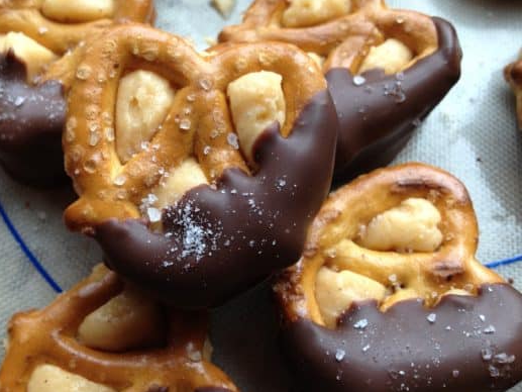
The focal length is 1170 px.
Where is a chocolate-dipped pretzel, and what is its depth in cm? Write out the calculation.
Location: (197, 160)
Edges: (78, 73), (304, 236)
Apparent size = sqrt((304 - 78)^2 + (236 - 73)^2) = 279 px
Physical size ≈ 4.7 cm
Distance from the camera = focal length * physical size / apparent size = 1170 * 4.7 / 279 = 19.7 cm
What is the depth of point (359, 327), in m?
0.199
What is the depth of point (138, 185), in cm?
19.5
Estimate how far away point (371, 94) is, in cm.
21.4
